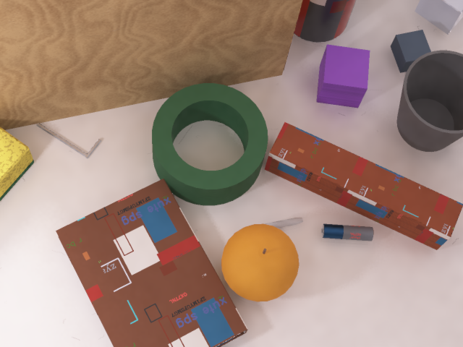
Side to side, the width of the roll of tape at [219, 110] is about 0.113 m.
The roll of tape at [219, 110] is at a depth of 0.861 m.
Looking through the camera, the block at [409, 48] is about 0.907 m away.
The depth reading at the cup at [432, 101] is 0.909 m.
